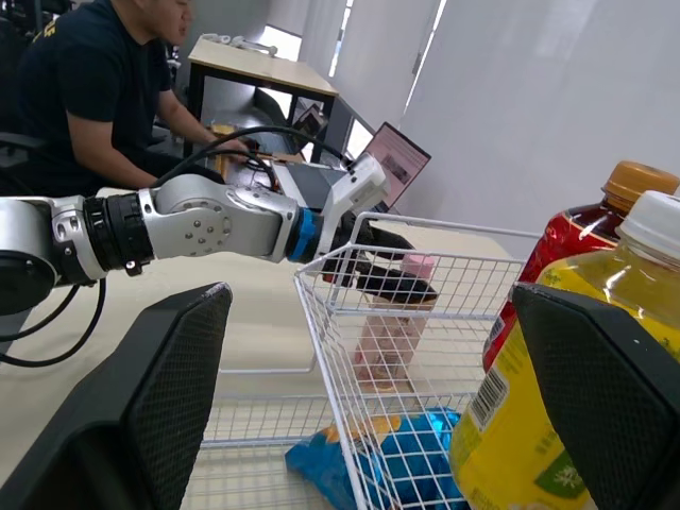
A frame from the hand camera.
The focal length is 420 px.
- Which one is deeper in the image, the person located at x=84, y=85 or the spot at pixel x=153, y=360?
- The person located at x=84, y=85.
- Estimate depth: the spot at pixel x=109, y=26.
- Approx. 91.3 centimetres.
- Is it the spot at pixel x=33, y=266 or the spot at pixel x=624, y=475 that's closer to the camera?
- The spot at pixel x=624, y=475.
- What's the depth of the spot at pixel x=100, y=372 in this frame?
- Approx. 6.2 centimetres.
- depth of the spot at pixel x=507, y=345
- Approx. 17.7 centimetres.
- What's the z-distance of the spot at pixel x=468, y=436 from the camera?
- Approx. 18.8 centimetres.
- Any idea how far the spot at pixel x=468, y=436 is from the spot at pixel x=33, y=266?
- Approx. 27.7 centimetres.
